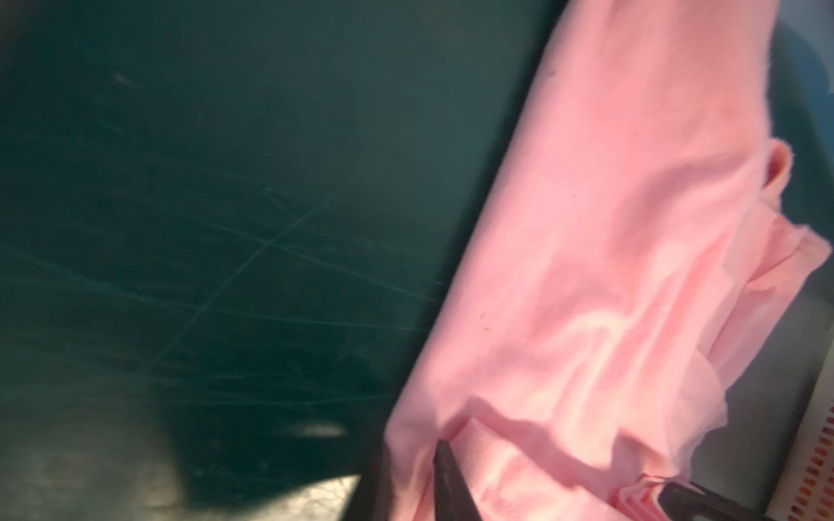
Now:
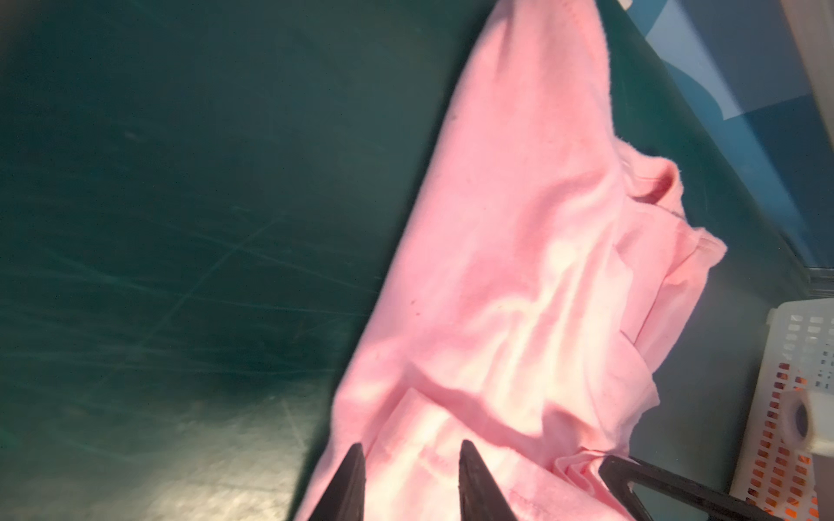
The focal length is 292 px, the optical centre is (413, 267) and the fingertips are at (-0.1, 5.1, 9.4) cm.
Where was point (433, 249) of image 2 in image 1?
[510, 249]
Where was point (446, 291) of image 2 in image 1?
[520, 300]
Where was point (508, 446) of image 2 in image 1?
[578, 484]
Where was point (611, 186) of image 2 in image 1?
[751, 174]
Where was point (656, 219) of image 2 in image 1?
[753, 213]
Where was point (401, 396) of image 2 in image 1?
[460, 427]
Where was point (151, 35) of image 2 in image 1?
out of view
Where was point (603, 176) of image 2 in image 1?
[746, 160]
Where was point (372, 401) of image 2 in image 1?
[428, 435]
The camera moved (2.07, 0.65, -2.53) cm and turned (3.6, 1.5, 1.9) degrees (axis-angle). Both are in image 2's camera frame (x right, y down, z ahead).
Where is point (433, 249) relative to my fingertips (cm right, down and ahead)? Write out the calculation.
Same point in image 1: (510, 249)
Lens distortion: small
Without the rotation = (510, 249) rotated by (-3.6, -1.5, -1.9) degrees = (501, 264)
Shift in x = 501 - 433 = 68 px
Pixels from centre = 501 - 413 = 88 px
Depth = (focal length * move right - pixels from centre * move ahead) / shift = (292 * 2.07 - 88 * (-2.53)) / 68 = (604.44 - (-222.64)) / 68 = 827.08 / 68 = 12.2 cm
Right of the camera = (x - centre x) * depth / focal length = (433 - 413) * 12.2 / 292 = 0.8 cm
Down from the camera = (y - centre y) * depth / focal length = (249 - 267) * 12.2 / 292 = -0.8 cm
Offset = (right, down, depth) - fingertips = (0.8, -0.8, 12.2) - (-0.1, 5.1, 9.4) = (0.9, -5.9, 2.8) cm
Between the fingers? no
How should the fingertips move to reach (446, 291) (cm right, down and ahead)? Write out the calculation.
Same point in image 1: (520, 300)
Lens distortion: small
Without the rotation = (520, 300) rotated by (-3.6, -1.5, -1.9) degrees = (514, 315)
Shift in x = 514 - 446 = 68 px
Pixels from centre = 514 - 413 = 101 px
Depth = (focal length * move right - pixels from centre * move ahead) / shift = (292 * 2.07 - 101 * (-2.53)) / 68 = (604.44 - (-255.53)) / 68 = 859.97 / 68 = 12.6 cm
Right of the camera = (x - centre x) * depth / focal length = (446 - 413) * 12.6 / 292 = 1.4 cm
Down from the camera = (y - centre y) * depth / focal length = (291 - 267) * 12.6 / 292 = 1.0 cm
Offset = (right, down, depth) - fingertips = (1.4, 1.0, 12.6) - (-0.1, 5.1, 9.4) = (1.5, -4.1, 3.2) cm
Between the fingers? no
